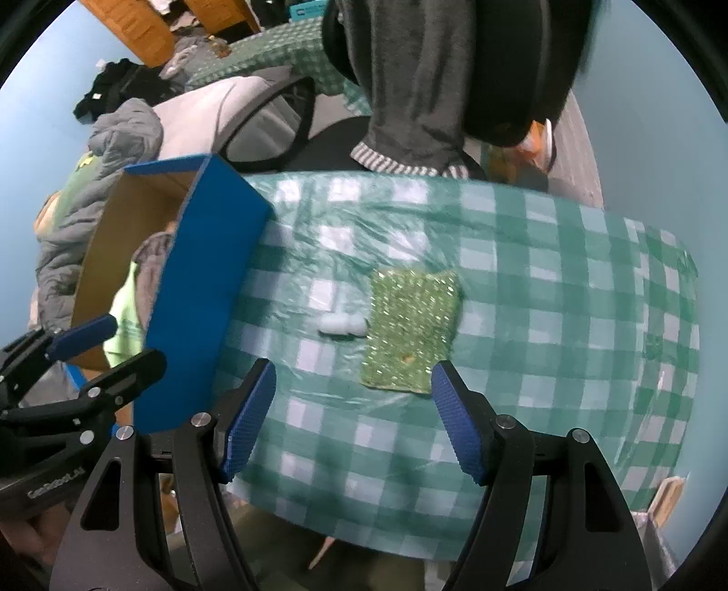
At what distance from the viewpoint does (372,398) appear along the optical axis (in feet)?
0.777

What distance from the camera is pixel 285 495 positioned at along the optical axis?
234mm

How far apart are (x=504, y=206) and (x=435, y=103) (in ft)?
1.008

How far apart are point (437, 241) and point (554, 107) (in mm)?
924

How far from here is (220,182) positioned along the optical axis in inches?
8.77

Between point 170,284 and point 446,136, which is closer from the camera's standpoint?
point 170,284

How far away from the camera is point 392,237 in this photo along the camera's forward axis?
0.862ft

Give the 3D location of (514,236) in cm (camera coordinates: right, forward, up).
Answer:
(15.5, 23.2, 5.6)

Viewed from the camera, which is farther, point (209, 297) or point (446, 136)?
point (446, 136)

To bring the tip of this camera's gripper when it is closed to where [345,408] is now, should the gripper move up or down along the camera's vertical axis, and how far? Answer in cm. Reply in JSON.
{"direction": "down", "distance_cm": 6.7}

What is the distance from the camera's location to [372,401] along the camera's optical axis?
23.6 centimetres

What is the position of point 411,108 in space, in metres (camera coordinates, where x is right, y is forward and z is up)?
(0.114, 0.446, 0.359)

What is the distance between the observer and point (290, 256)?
287mm

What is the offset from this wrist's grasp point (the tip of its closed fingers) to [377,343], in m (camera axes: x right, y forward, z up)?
(0.021, 0.107, -0.004)

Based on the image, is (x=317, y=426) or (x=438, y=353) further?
(x=317, y=426)

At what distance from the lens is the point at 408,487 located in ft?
0.688

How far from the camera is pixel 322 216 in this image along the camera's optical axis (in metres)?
0.287

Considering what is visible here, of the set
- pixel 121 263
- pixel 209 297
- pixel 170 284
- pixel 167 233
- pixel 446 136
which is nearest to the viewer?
pixel 170 284

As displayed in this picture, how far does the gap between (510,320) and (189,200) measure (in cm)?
29.3

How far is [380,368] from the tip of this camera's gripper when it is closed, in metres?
0.107

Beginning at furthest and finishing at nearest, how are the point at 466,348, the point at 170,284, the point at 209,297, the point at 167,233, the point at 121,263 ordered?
the point at 121,263 → the point at 167,233 → the point at 209,297 → the point at 466,348 → the point at 170,284

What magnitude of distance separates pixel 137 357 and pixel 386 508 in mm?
242

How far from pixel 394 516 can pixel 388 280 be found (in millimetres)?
228

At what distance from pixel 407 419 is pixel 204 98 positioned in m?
1.349

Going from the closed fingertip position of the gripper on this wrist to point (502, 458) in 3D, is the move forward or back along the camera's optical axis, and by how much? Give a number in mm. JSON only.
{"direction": "back", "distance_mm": 70}

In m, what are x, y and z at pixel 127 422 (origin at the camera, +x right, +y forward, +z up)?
(-0.262, 0.223, -0.148)

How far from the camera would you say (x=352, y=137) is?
22.65 inches
